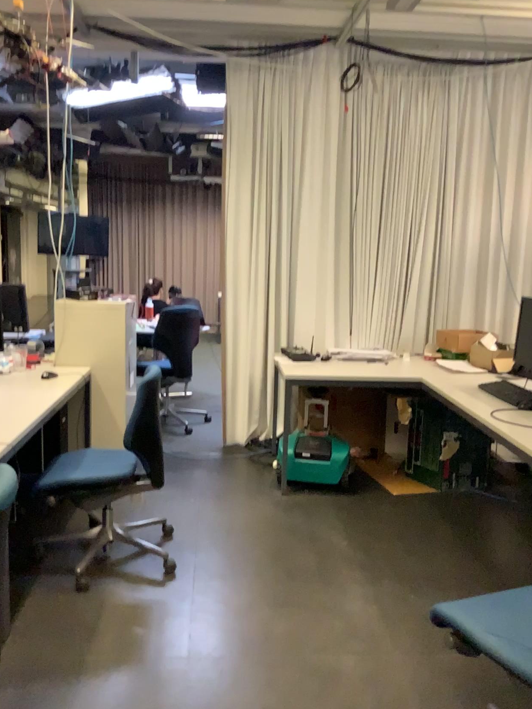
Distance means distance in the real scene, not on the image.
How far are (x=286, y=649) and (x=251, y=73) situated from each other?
3639 mm

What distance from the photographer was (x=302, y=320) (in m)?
4.93

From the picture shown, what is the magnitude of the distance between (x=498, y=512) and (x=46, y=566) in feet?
8.04

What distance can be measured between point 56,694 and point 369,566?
1.52m

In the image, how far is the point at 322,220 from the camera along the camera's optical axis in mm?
4788

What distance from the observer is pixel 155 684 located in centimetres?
228

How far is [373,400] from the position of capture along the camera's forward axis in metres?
4.93

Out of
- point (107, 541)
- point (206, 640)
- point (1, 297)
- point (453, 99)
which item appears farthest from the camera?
point (453, 99)

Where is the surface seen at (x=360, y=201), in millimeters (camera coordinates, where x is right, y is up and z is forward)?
(665, 1078, 4765)

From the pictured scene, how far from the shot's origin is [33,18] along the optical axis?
372cm

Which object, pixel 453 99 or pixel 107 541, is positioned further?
pixel 453 99

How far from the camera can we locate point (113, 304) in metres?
4.04

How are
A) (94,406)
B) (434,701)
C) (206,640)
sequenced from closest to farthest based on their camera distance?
1. (434,701)
2. (206,640)
3. (94,406)

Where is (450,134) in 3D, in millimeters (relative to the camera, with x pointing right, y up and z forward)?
(1288, 1541, 4734)

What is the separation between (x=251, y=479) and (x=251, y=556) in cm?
111

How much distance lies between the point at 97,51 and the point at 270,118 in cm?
124

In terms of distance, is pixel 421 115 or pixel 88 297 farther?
pixel 421 115

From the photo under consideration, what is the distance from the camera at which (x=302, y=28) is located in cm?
421

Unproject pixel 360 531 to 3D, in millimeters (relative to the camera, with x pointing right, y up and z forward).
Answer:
(494, -926, 3579)

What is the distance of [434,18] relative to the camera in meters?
4.01

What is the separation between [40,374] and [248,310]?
1633 millimetres

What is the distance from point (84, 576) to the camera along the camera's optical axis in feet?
9.69

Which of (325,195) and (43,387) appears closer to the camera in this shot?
(43,387)
